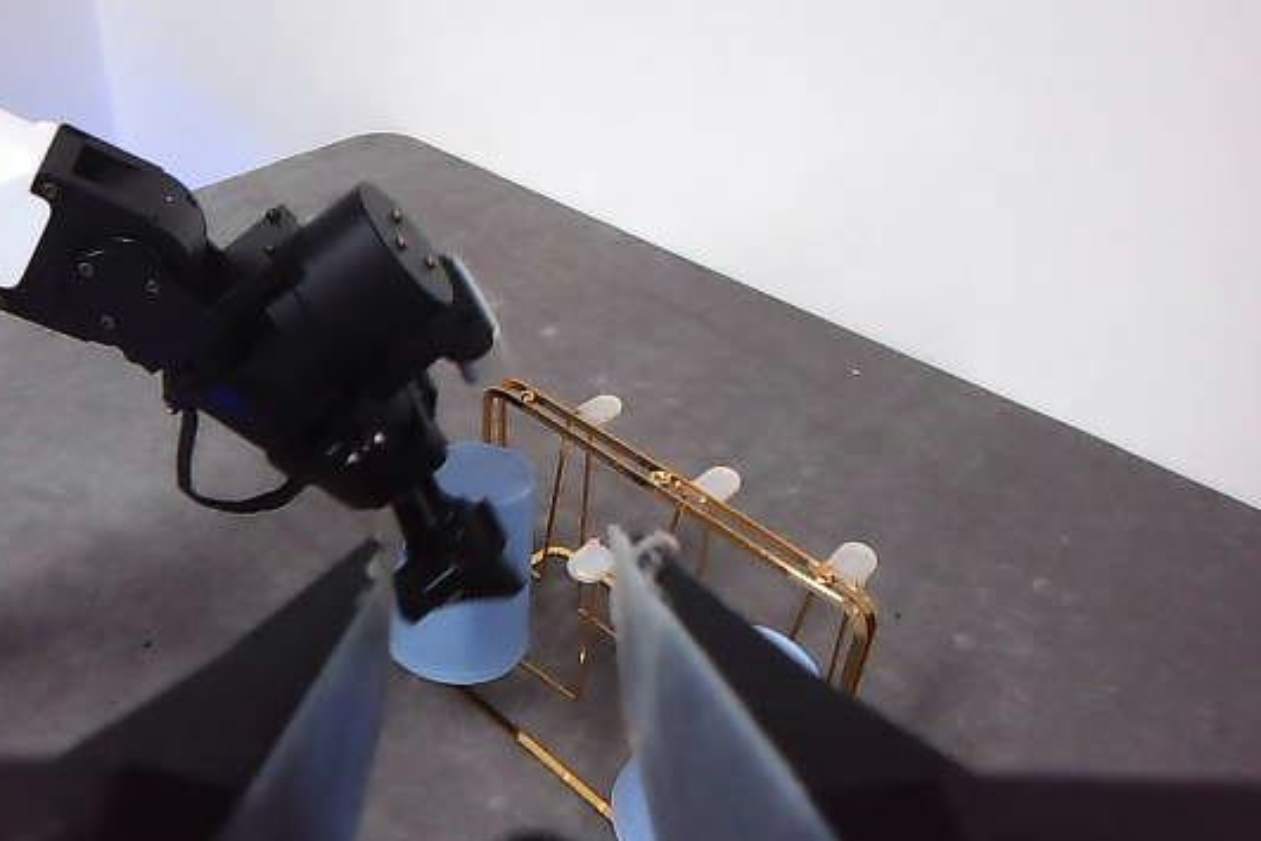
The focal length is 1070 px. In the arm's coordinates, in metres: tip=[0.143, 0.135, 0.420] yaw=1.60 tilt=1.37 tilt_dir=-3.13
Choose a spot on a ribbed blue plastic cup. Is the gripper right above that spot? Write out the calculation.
Ribbed blue plastic cup: at (468, 643)
Where the gripper would land: below the picture
Gap right in the picture ≈ 0.007 m
Gap up in the picture ≈ 0.281 m
Picture right, in the arm's axes = (cos(yaw), sin(yaw)) = (cos(1.60), sin(1.60)) = (-0.029, 1.000)
Picture up, in the arm's axes = (-sin(yaw), cos(yaw)) = (-1.000, -0.029)
Move = gap right × picture right + gap up × picture up = 0.007 × (-0.029, 1.000) + 0.281 × (-1.000, -0.029) = (-0.281, -0.001) m
Target = tip + move = (0.143, 0.135) + (-0.281, -0.001) = (-0.138, 0.134) m
Length of the move = √((-0.281)² + (-0.001)²) = 0.281 m
Lined up (within 0.02 m)? 0.281 ≥ 0.02, so no
